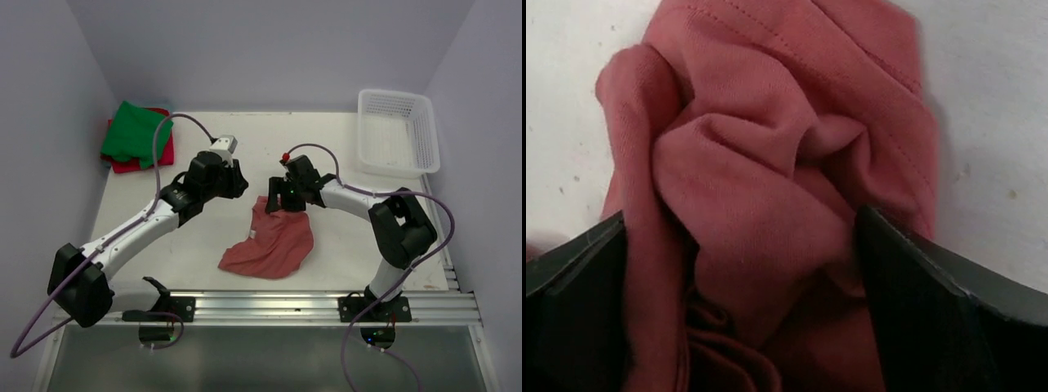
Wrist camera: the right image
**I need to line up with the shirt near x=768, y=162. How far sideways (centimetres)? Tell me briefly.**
Approximately 0.5 cm to the right.

